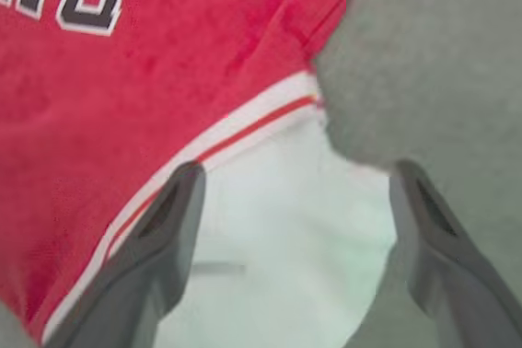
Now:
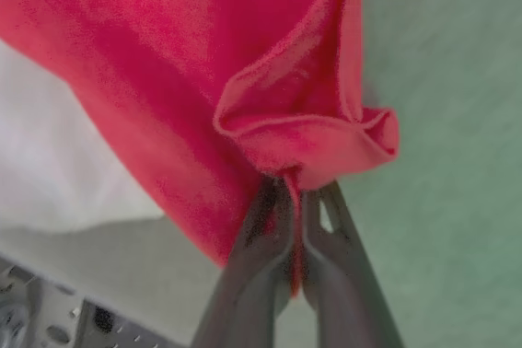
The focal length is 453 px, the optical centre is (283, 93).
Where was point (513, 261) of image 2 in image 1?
out of view
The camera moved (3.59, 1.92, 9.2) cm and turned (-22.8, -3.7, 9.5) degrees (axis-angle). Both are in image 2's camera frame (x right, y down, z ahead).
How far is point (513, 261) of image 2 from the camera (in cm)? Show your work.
Same point in image 1: out of view, so can't triangulate
Estimated depth ≈ 11.6 cm
